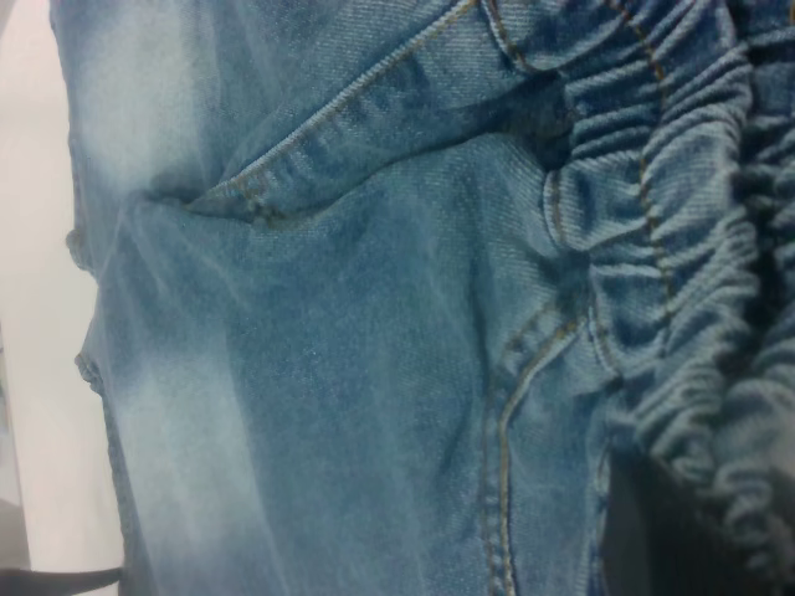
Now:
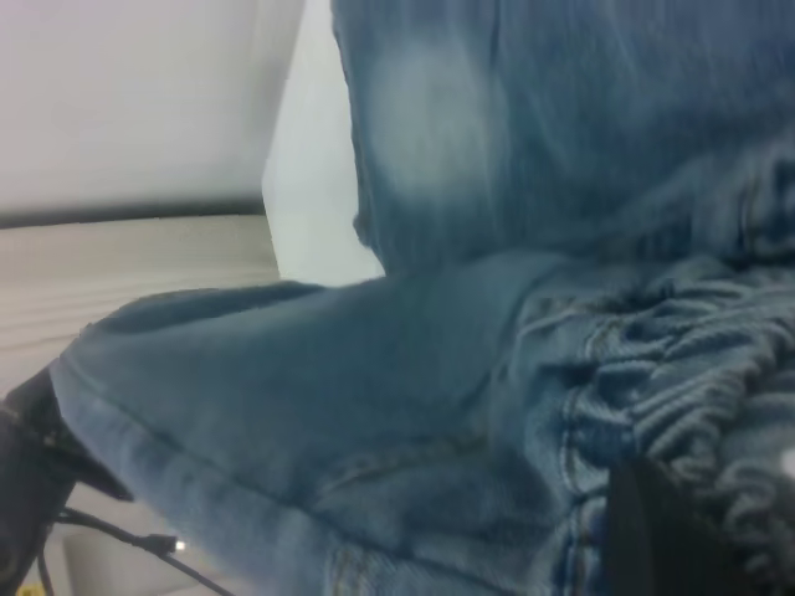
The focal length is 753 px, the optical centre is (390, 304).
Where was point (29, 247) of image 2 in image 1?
out of view
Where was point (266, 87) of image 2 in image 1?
out of view
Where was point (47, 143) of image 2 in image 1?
out of view
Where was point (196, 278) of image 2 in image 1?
out of view
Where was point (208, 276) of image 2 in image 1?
out of view
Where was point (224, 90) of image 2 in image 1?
out of view
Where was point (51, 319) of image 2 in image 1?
out of view
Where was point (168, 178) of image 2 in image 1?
out of view
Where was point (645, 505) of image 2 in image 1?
on the gripper
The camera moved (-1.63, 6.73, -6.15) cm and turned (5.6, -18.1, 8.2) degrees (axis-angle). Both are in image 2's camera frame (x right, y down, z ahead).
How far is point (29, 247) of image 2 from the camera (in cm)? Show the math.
In image 1: out of view, so can't triangulate
Depth ≈ 100.9 cm
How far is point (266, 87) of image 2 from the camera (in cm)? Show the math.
In image 1: out of view, so can't triangulate
Depth ≈ 89.4 cm
